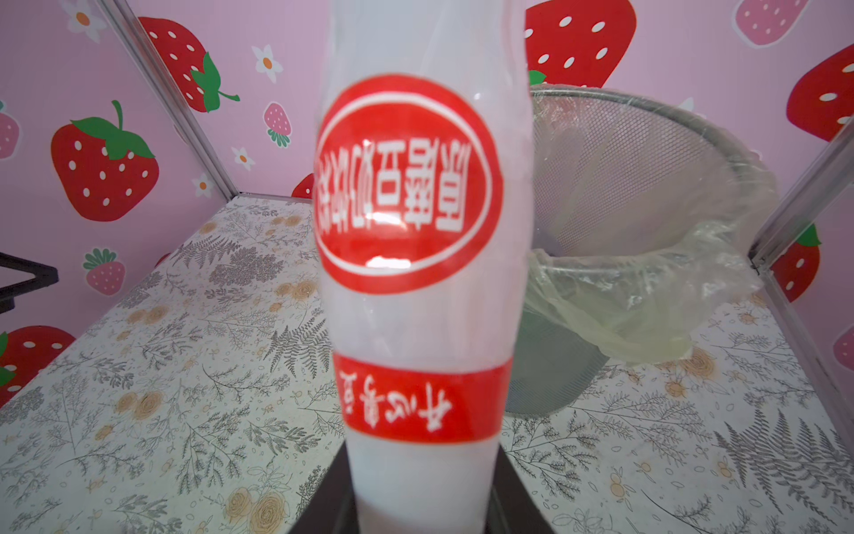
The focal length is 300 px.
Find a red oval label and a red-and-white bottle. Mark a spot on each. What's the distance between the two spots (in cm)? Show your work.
Red oval label: at (407, 173), depth ≈ 5.4 cm
Red-and-white bottle: at (425, 197), depth ≈ 5.4 cm
Gap in the image plane ≈ 0.5 cm
Depth gap = 5.4 − 5.4 = 0.0 cm
Total distance = √(gap in the image plane² + depth gap²) = √(0.5² + 0.0²) = 0.5 cm
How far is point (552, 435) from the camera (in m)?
0.360
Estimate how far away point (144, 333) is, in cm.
53.3
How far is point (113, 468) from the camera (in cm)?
39.1
